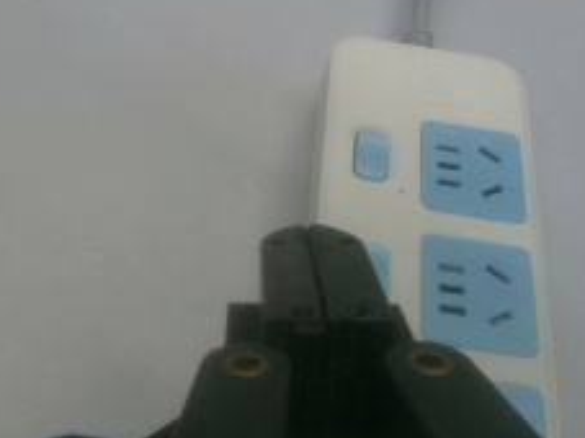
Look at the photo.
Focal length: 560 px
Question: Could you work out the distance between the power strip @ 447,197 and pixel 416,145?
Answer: 0.020 metres.

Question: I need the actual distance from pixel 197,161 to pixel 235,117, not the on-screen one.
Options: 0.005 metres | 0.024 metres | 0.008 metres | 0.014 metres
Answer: 0.024 metres

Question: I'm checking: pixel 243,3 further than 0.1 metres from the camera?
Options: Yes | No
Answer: Yes

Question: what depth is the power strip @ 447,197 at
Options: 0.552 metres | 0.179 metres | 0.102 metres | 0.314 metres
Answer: 0.179 metres

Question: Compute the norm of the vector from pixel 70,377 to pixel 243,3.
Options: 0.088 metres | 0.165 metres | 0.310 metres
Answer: 0.165 metres

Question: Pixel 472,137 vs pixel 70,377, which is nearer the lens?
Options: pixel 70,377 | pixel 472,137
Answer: pixel 70,377

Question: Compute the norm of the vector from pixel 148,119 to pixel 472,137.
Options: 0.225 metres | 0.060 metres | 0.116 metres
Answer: 0.116 metres

